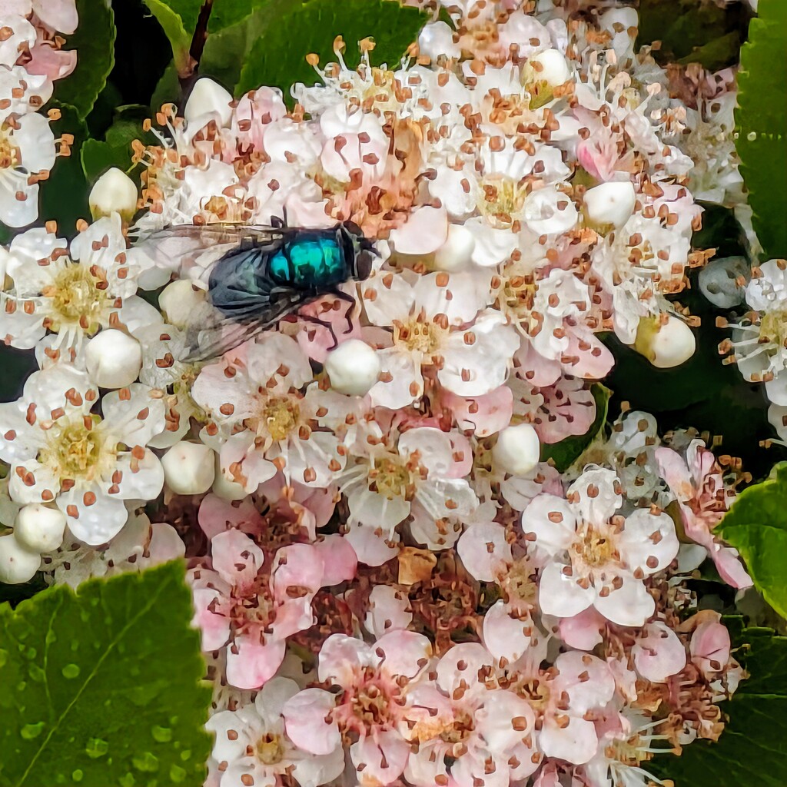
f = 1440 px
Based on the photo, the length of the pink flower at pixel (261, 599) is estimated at 1.0 cm.
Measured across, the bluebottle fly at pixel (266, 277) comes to 0.5 cm.
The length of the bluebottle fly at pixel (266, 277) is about 1.1 cm.
